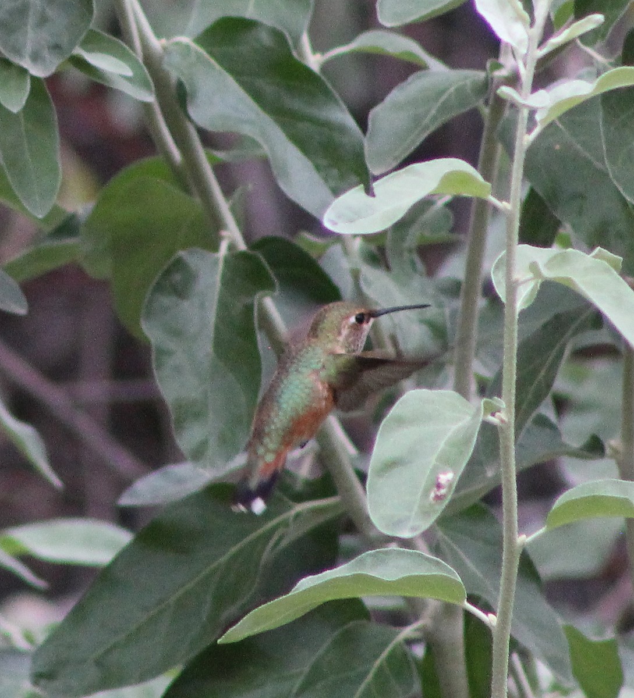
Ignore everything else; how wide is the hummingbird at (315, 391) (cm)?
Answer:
The hummingbird at (315, 391) is approximately 2.7 cm in width.
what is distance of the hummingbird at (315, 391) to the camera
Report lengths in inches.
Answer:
From the lens, the hummingbird at (315, 391) is about 20.0 in away.
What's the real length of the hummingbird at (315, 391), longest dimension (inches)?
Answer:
The real-world length of the hummingbird at (315, 391) comes to approximately 3.3 in.
